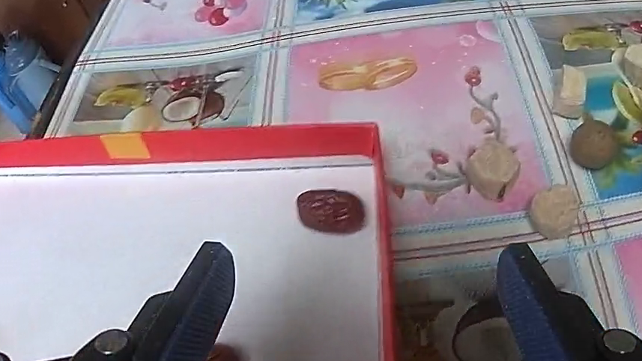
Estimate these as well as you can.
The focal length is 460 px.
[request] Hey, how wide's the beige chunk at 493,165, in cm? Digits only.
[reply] 2
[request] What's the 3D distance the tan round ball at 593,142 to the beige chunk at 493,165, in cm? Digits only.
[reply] 5
